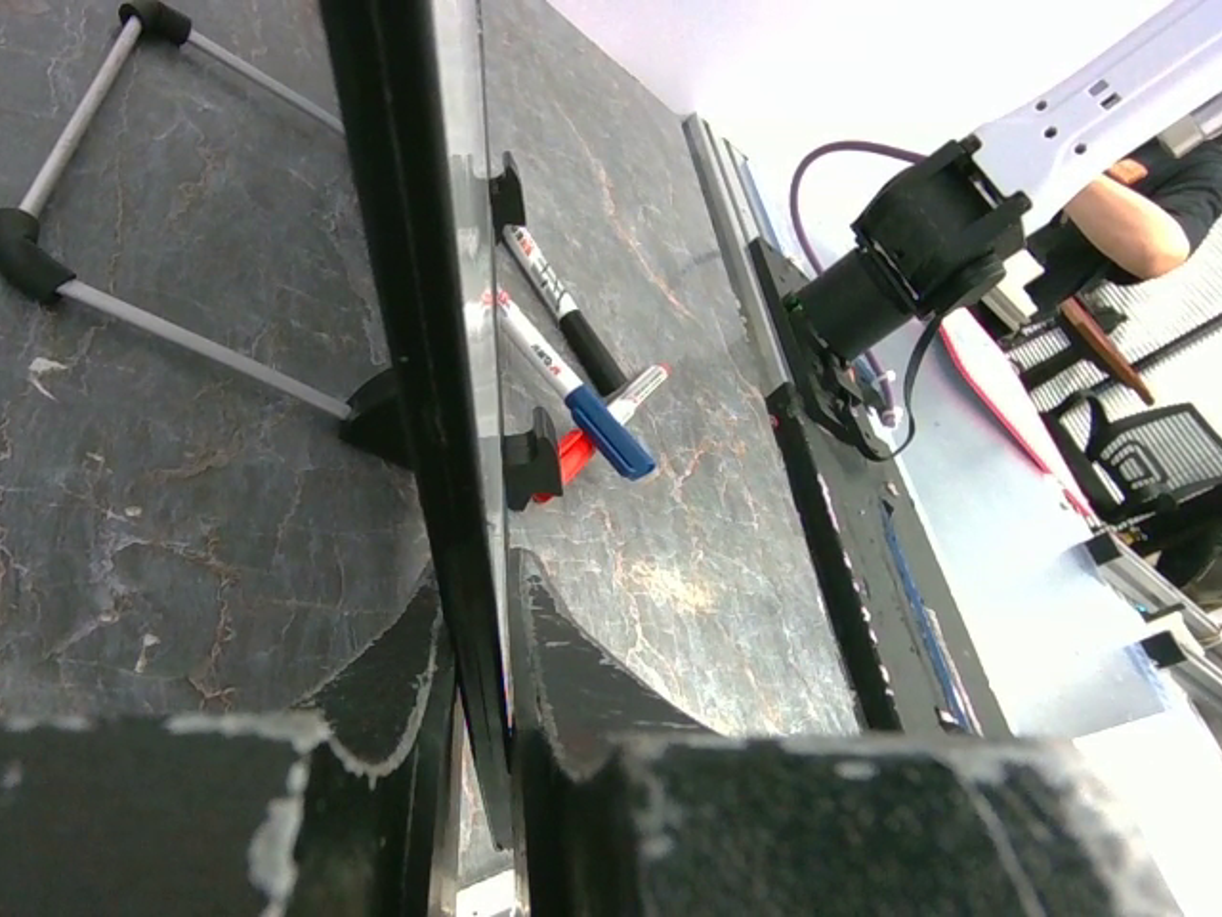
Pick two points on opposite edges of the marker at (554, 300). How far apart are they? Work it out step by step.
Physical size ≈ 8.9 cm
Edges: (505, 227), (616, 390)
Apparent size = √((616 − 505)² + (390 − 227)²) = 197 px
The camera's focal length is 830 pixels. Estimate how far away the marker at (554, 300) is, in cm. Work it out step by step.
Distance from the camera = focal length × physical size ÷ apparent size = 830 × 8.9 ÷ 197 = 37.5 cm
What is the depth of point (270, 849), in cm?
3.5
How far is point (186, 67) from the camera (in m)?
0.299
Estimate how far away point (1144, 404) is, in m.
3.511
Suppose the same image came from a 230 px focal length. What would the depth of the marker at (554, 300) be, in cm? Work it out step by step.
Distance from the camera = focal length × physical size ÷ apparent size = 230 × 8.9 ÷ 197 = 10.4 cm
